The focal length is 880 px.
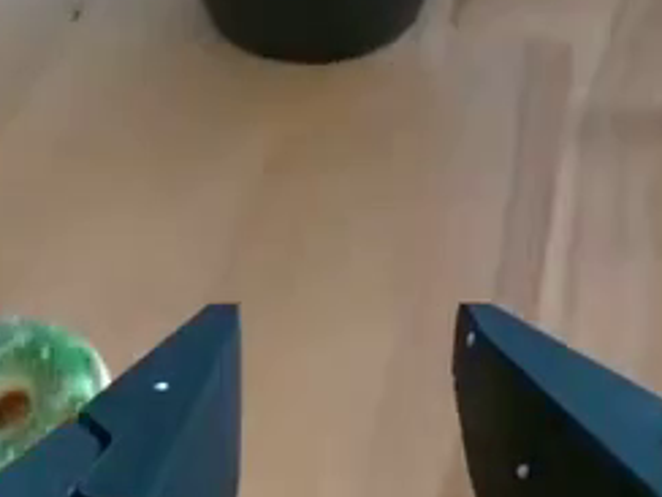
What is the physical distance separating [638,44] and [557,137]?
5.5cm

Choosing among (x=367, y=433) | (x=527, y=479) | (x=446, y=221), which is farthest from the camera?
(x=446, y=221)

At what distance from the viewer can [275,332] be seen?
24.7 cm

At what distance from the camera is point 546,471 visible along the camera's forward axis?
0.268ft

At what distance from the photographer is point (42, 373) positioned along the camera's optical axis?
0.222 m

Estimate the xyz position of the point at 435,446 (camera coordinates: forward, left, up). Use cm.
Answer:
(22.6, -2.6, -4.9)

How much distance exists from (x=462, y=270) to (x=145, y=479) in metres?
0.200

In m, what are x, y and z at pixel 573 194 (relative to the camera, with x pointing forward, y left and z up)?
(0.271, -0.073, 0.017)

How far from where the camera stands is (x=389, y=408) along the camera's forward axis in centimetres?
23.2

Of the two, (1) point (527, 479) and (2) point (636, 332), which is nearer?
(1) point (527, 479)

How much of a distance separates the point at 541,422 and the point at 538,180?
201 mm

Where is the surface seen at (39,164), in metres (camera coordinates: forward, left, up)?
(0.286, 0.097, 0.028)

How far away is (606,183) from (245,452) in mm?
136

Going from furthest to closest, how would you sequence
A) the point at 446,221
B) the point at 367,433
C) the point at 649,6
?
the point at 649,6 → the point at 446,221 → the point at 367,433

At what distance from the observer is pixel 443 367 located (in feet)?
0.783

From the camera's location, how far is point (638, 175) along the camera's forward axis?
274mm

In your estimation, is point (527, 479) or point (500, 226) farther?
point (500, 226)

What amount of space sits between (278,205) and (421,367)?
69mm

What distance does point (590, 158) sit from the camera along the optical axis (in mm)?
279

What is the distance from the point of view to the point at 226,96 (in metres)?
0.301

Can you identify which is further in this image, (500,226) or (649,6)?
(649,6)

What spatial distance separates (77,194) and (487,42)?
0.151m

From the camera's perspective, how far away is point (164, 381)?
82mm
